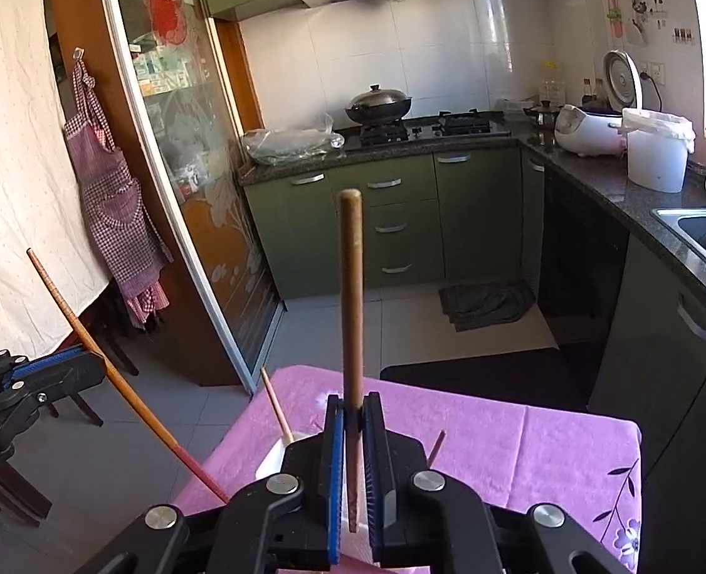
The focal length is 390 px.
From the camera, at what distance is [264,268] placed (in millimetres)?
1945

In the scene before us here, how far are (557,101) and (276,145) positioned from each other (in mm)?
1448

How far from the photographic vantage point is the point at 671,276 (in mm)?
600

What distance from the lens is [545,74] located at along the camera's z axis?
5.730ft

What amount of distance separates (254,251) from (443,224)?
90.8cm

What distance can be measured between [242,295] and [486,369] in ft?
3.553

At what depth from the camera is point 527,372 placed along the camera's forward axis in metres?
1.389

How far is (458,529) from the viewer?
61mm

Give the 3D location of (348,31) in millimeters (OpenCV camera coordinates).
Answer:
(-15, -1377, 1746)

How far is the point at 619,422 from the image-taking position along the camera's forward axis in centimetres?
41.6

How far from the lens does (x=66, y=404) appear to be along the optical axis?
5.705 ft

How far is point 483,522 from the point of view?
2.45 inches

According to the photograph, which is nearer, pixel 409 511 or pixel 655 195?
pixel 409 511

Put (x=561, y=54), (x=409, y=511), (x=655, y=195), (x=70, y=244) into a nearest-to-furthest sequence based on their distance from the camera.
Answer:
(x=409, y=511)
(x=655, y=195)
(x=70, y=244)
(x=561, y=54)

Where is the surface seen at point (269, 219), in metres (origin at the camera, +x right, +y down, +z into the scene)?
(-0.393, -0.325, 1.795)

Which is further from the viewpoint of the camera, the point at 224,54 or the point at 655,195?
the point at 224,54

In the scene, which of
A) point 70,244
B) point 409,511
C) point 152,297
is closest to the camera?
point 409,511

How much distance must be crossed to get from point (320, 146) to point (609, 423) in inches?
63.74

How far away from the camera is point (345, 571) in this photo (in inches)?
13.41

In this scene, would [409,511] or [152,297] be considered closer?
[409,511]

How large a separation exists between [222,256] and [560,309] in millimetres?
1364

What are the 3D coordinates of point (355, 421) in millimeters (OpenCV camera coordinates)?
(1, 40, 111)

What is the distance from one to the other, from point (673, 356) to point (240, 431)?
863mm
